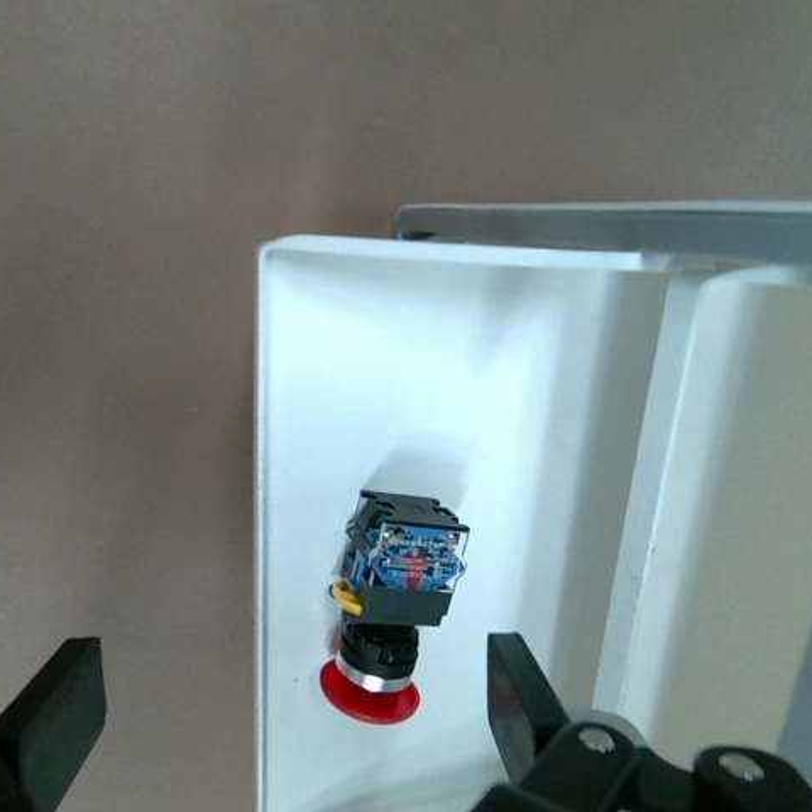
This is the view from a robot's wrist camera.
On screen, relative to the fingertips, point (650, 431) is higher.
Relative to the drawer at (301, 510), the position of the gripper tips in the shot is lower.
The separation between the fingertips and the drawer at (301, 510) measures 7.7 centimeters.
